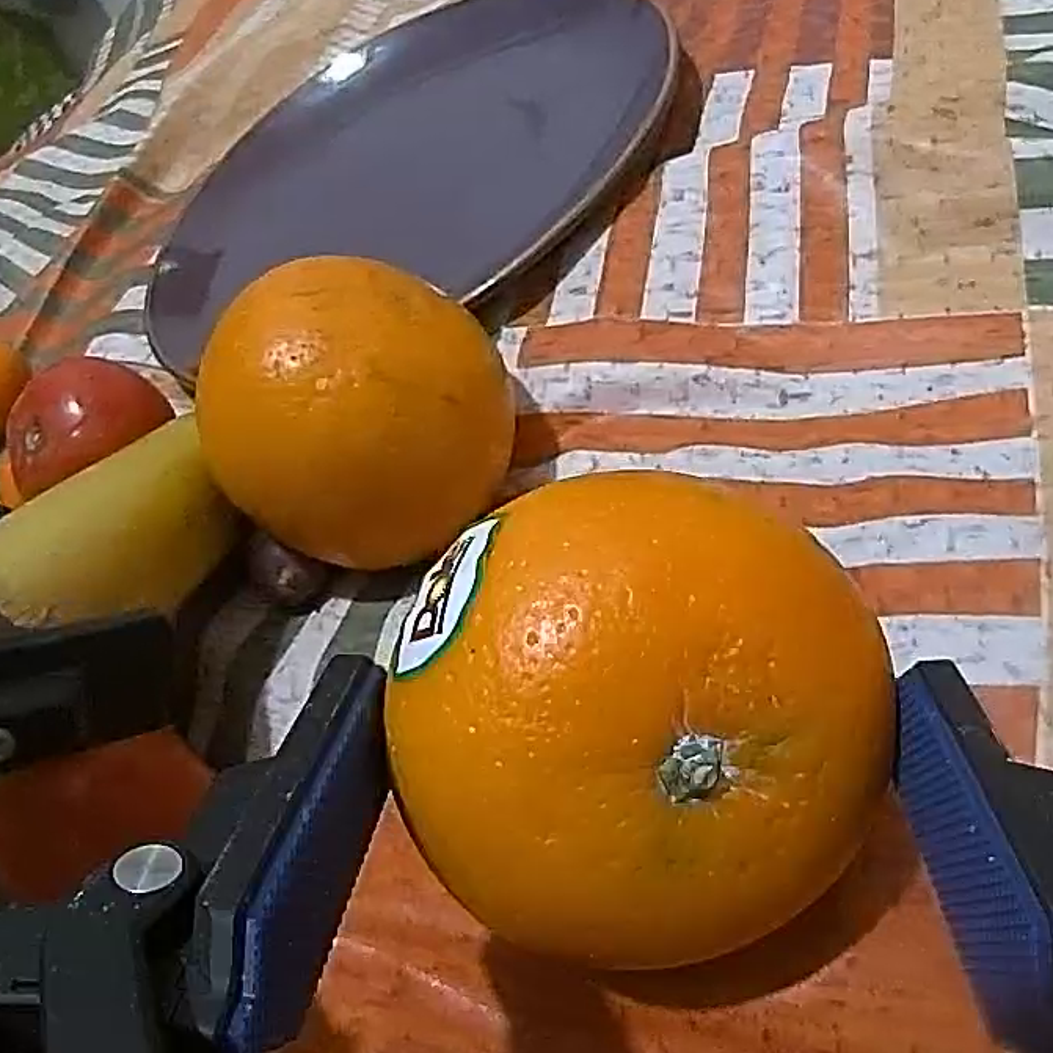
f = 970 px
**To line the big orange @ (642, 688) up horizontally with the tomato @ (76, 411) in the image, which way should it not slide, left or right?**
right

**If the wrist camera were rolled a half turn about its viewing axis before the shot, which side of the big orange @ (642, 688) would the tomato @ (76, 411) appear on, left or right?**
right

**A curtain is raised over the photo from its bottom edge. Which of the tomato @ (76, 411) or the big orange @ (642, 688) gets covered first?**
the big orange

